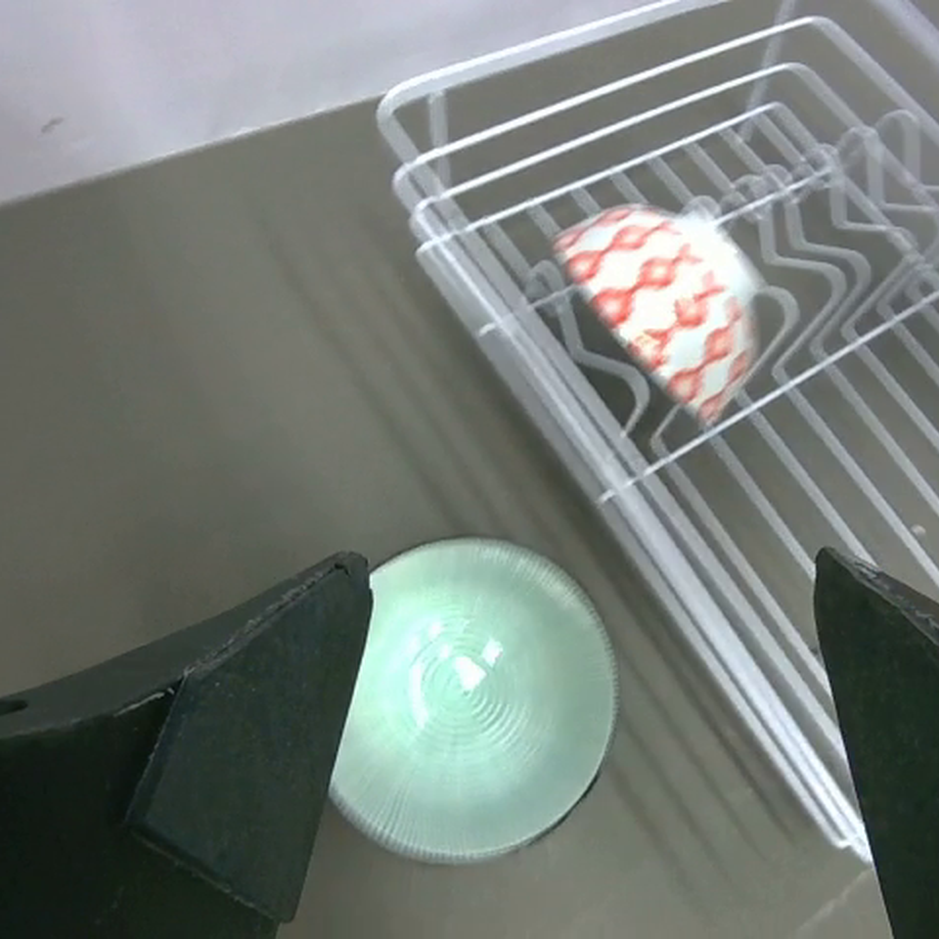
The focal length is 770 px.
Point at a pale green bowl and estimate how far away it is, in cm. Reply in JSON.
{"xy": [484, 705], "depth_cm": 30.3}
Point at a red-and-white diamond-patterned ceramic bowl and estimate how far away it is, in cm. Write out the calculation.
Location: (671, 284)
Edges: (607, 210), (746, 374)
Apparent span = sqrt((746 - 607)^2 + (374 - 210)^2) = 215 px
Physical span ≈ 9.4 cm
Depth = focal length * physical span / apparent span = 770 * 9.4 / 215 = 33.7 cm
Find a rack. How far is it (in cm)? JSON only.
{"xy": [783, 132], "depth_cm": 51.5}
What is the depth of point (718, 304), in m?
0.321
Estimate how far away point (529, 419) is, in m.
0.407
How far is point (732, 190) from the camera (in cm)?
47.7
